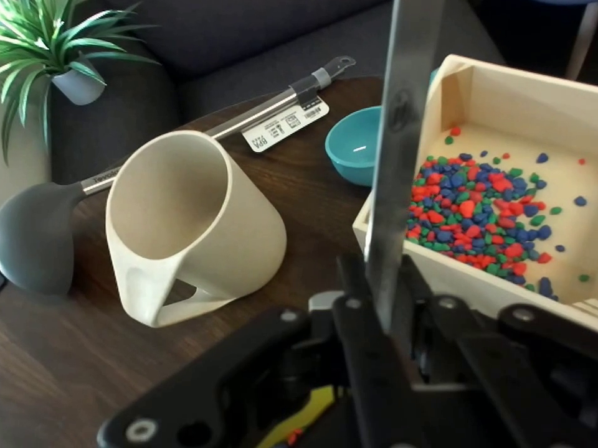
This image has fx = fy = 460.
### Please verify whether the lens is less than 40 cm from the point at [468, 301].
yes

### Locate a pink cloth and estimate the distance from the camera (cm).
not in this picture

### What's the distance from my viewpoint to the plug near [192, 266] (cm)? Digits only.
no plug visible

